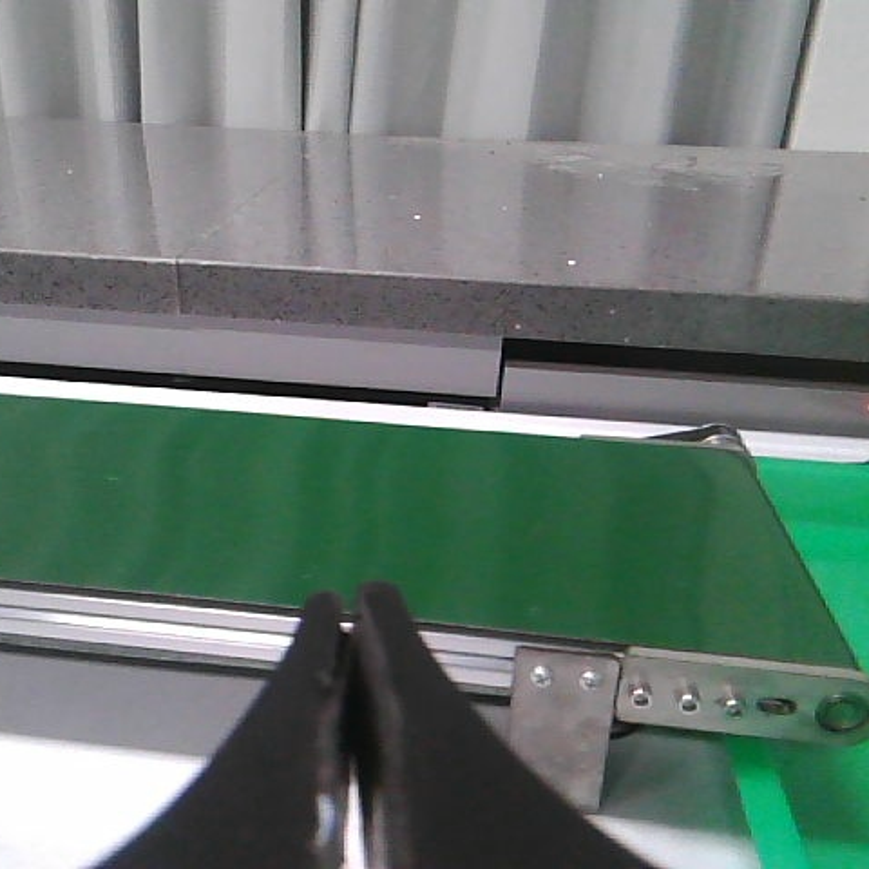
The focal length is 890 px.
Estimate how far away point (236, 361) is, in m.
0.63
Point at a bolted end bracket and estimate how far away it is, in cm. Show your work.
Location: (750, 696)
Edges: (749, 735), (757, 660)
Size in the image = sqrt((757 - 749)^2 + (735 - 660)^2) = 75 px
Real size ≈ 2.6 cm
Distance from the camera = focal length * real size / size in the image = 890 * 2.6 / 75 = 30.9 cm
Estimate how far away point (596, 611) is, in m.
0.31
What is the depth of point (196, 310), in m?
0.61
